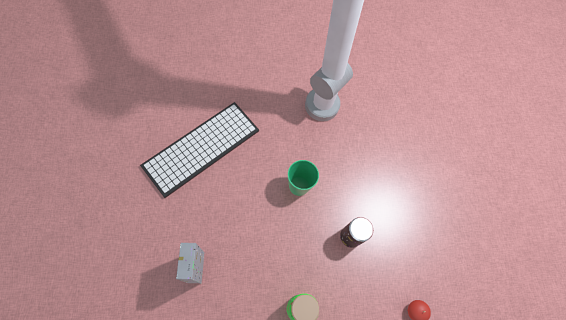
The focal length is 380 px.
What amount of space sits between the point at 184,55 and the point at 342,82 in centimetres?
57.4

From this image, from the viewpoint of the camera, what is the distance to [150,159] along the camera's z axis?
1.151 meters

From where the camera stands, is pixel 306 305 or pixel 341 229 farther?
pixel 341 229

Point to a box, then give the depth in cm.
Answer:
[190,263], 89.9 cm

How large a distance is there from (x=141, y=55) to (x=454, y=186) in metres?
1.125

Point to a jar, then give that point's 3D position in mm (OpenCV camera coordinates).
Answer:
(302, 307), at (48, 361, 926)

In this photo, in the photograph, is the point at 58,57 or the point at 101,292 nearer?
the point at 101,292

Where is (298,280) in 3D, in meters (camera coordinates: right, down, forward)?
(0.044, 0.340, 1.069)

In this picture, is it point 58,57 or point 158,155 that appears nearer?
point 158,155

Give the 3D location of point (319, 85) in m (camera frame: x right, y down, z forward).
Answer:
(0.105, -0.217, 1.097)

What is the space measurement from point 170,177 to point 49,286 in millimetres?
424

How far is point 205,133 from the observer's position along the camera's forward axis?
1.196 meters

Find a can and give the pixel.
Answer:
(356, 232)

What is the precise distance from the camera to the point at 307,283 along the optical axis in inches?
42.03

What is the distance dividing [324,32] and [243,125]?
48.5cm

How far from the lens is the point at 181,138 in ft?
3.882

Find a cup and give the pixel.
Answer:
[302,177]

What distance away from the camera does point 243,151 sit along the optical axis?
1198 mm

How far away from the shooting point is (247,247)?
109.1cm

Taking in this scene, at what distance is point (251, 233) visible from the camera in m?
1.107

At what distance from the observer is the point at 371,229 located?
1013 millimetres
